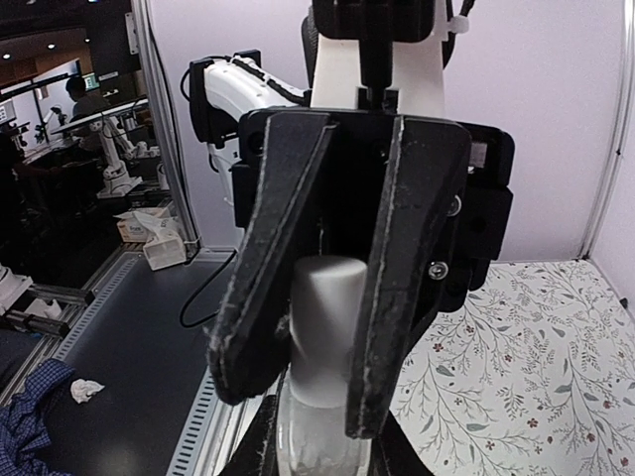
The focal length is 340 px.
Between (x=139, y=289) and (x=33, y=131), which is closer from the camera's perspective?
(x=139, y=289)

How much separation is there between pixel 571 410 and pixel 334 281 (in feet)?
1.820

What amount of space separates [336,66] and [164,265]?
0.779 meters

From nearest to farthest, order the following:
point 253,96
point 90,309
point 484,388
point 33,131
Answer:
point 253,96
point 484,388
point 90,309
point 33,131

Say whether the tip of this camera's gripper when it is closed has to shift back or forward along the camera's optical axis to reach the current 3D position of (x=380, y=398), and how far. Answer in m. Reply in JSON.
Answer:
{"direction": "back", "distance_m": 0.043}

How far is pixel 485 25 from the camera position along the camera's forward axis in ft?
1.622

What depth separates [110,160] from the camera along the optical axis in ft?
3.726

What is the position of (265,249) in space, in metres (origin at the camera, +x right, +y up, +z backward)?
(-0.011, -0.003, -0.068)

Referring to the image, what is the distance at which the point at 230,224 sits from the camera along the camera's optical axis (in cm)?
79.1

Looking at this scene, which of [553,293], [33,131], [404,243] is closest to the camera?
[404,243]

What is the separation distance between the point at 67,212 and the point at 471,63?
3.531 m

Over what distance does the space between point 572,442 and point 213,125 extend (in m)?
0.684

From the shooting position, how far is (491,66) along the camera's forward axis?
0.536 metres

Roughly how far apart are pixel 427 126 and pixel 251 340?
0.070m

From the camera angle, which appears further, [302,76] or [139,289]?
[139,289]

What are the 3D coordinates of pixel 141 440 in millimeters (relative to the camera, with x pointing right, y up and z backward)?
(-268, -309, -398)

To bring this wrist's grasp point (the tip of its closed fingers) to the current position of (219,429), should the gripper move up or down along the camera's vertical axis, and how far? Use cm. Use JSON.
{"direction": "down", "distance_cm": 23.0}

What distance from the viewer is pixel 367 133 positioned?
10.0 cm

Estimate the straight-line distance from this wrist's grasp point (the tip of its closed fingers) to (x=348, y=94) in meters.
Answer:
0.110

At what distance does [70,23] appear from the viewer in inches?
117.68

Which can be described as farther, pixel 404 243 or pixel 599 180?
pixel 599 180

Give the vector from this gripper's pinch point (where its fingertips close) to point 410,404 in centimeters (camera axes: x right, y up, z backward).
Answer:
(13.3, -19.5, -35.0)

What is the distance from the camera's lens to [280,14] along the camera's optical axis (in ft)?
1.745

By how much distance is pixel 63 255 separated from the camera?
2337 mm

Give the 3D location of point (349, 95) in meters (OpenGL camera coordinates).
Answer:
(0.012, 0.053, -0.121)

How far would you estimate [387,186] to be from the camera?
0.073 metres

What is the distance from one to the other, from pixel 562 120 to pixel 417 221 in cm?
74.5
